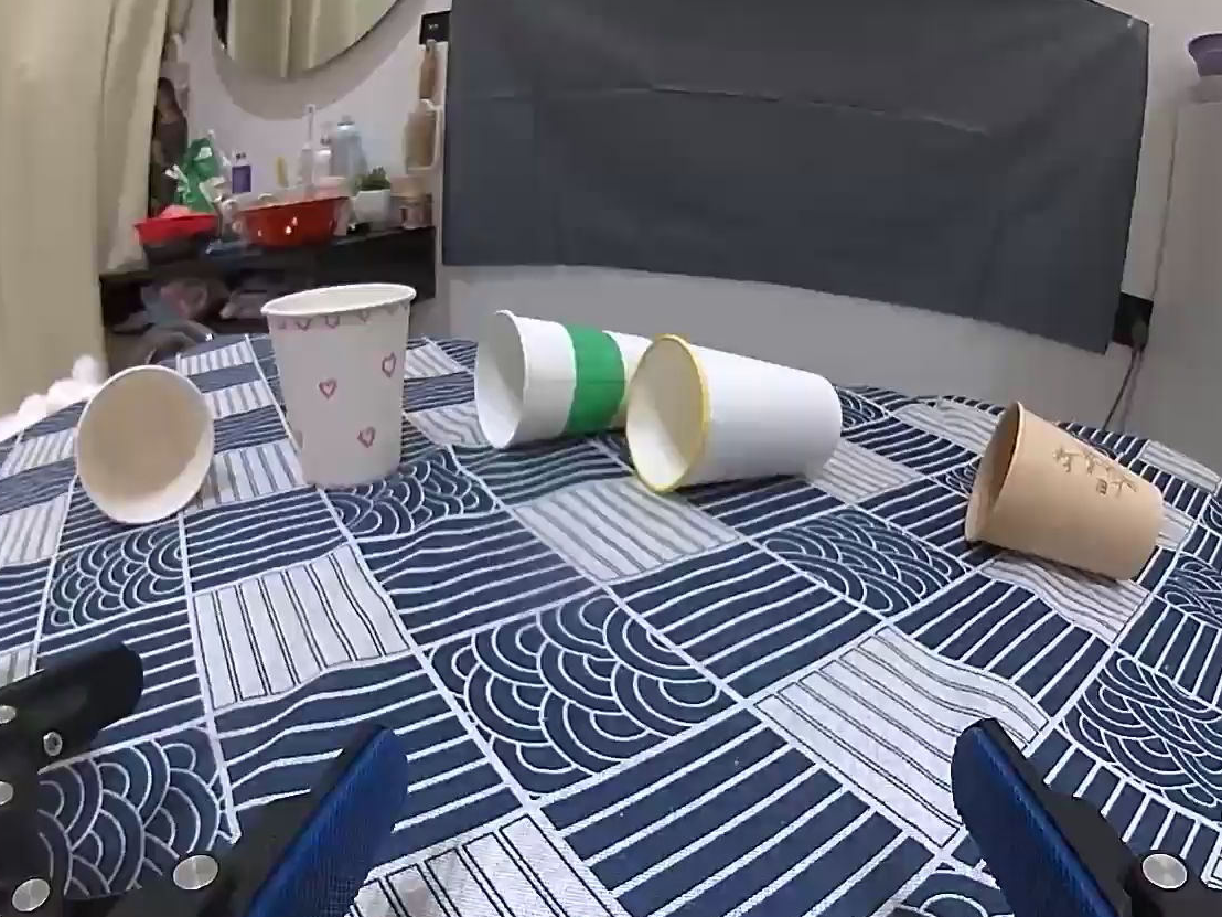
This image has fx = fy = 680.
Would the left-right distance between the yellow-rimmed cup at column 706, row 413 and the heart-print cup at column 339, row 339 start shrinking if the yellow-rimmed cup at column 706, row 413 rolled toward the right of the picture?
no
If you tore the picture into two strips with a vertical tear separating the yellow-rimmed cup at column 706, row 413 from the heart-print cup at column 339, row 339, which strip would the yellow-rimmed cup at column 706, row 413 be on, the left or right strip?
right
